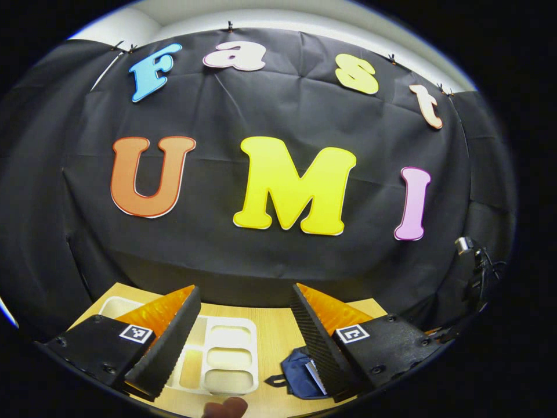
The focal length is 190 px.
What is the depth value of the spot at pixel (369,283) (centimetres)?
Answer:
59.2
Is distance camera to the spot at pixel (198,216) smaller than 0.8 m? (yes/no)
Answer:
Yes
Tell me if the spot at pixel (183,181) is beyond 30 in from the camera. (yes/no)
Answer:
No
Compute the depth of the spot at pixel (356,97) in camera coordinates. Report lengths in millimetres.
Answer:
468
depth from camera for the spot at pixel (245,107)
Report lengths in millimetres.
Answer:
430
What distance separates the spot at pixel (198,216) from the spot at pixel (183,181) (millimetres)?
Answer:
117
